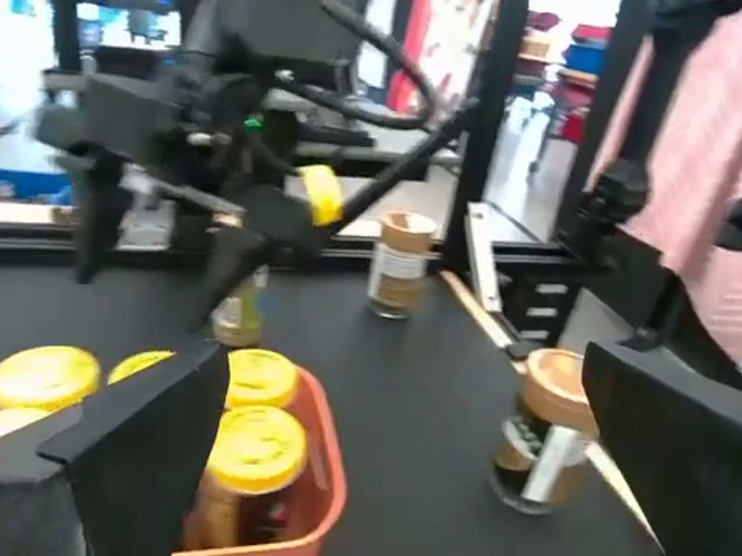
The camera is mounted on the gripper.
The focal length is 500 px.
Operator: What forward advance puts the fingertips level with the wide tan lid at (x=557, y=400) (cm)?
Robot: In the pointing direction, the distance still to close between the jaws and the wide tan lid at (x=557, y=400) is 18.2cm.
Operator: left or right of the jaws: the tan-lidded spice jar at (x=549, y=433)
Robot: With respect to the fingers, the tan-lidded spice jar at (x=549, y=433) is located on the right.
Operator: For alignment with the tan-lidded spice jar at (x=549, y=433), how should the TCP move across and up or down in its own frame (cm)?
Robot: The sideways and vertical offset from the gripper's axis to the tan-lidded spice jar at (x=549, y=433) is 11.6cm to the right and 15.3cm down.
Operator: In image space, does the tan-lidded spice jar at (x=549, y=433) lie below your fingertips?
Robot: Yes.
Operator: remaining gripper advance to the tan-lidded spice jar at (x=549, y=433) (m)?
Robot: The gripper's remaining advance to be level with the tan-lidded spice jar at (x=549, y=433) is 0.184m.
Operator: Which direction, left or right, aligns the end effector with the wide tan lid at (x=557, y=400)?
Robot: With respect to the fingers, the wide tan lid at (x=557, y=400) is located on the right.
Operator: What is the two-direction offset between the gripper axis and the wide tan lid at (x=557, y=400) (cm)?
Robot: Aligning the claw with the wide tan lid at (x=557, y=400) in the gripper's own frame takes 11.7cm to the right and 12.7cm down.
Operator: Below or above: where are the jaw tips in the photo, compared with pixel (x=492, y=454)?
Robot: In the photo, the jaw tips are above pixel (x=492, y=454).
